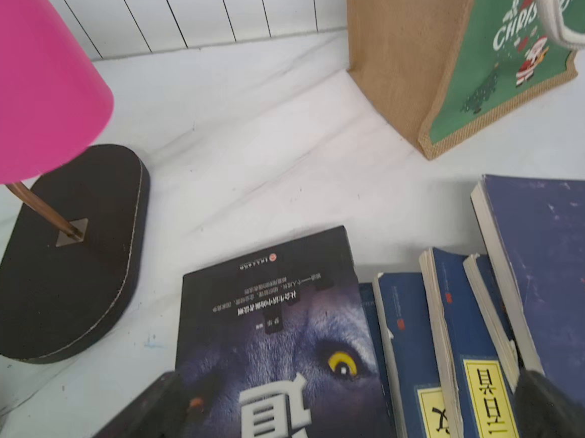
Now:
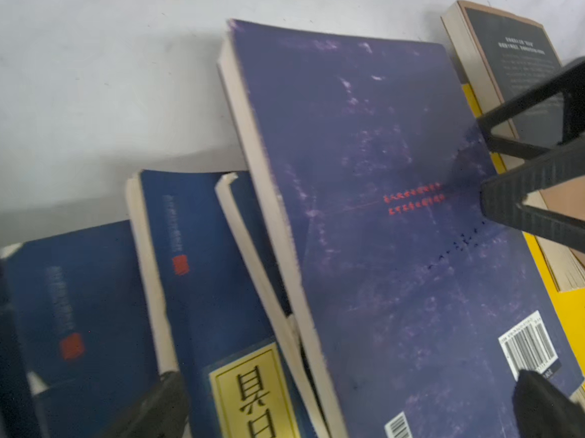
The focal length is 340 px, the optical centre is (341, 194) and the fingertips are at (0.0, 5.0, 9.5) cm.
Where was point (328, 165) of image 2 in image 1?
[539, 253]
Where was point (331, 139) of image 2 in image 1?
[541, 239]
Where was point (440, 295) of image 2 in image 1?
out of view
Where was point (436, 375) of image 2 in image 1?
out of view
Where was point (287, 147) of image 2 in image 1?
[514, 240]
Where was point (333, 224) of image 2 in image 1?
[542, 286]
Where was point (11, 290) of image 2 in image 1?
[380, 292]
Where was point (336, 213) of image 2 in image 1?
[544, 281]
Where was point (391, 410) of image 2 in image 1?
out of view
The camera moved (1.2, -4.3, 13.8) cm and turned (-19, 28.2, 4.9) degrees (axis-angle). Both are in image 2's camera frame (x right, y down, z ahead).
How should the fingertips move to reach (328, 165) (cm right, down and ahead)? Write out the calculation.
Same point in image 1: (539, 253)
Lens distortion: small, but non-square pixels can throw off triangulation
Depth by eye ≈ 14.8 cm
Right of the camera = (x - centre x) · depth / focal length = (328 - 341) · 14.8 / 340 = -0.6 cm
Down from the camera = (y - centre y) · depth / focal length = (165 - 194) · 14.8 / 340 = -1.3 cm
Offset = (right, down, depth) - fingertips = (-0.6, -1.3, 14.8) - (0.0, 5.0, 9.5) = (-0.6, -6.3, 5.3) cm
Between the fingers? no
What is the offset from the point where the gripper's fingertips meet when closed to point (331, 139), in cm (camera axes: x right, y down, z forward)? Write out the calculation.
Same point in image 1: (541, 239)
Lens distortion: small, but non-square pixels can throw off triangulation
Depth by eye ≈ 15.3 cm
Right of the camera ≈ -0.5 cm
Down from the camera ≈ -2.3 cm
Offset = (right, down, depth) - fingertips = (-0.5, -2.3, 15.3) - (0.0, 5.0, 9.5) = (-0.5, -7.3, 5.8) cm
Between the fingers? no
